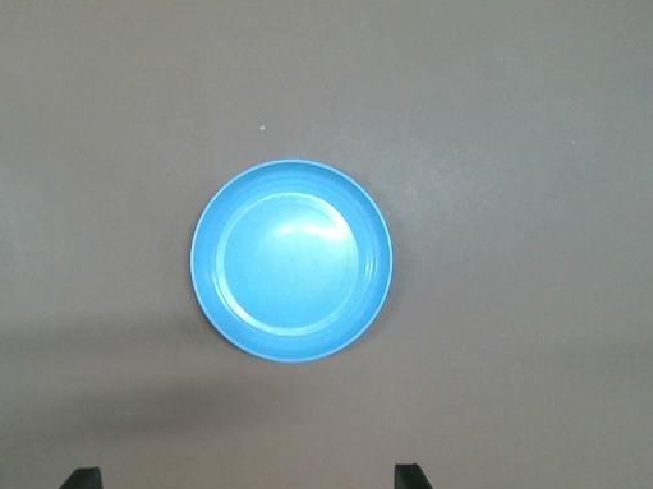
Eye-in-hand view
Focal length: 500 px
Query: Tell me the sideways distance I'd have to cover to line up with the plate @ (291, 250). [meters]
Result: right 0.024
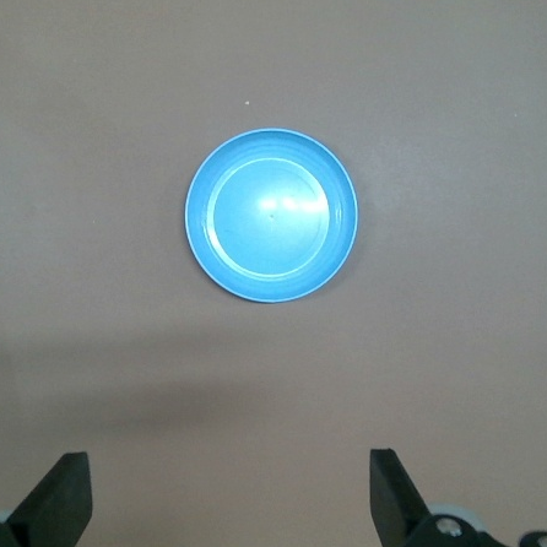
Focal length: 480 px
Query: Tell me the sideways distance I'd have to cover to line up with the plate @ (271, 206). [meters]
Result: right 0.026
